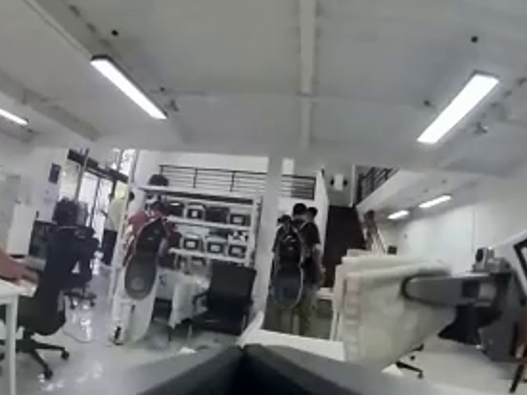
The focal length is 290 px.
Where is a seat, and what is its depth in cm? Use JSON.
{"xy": [225, 302], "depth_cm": 289.1}
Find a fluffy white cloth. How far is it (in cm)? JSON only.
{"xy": [378, 325], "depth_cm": 30.0}
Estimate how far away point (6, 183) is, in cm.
464.8
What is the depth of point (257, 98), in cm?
313.6
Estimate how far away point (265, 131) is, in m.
4.097
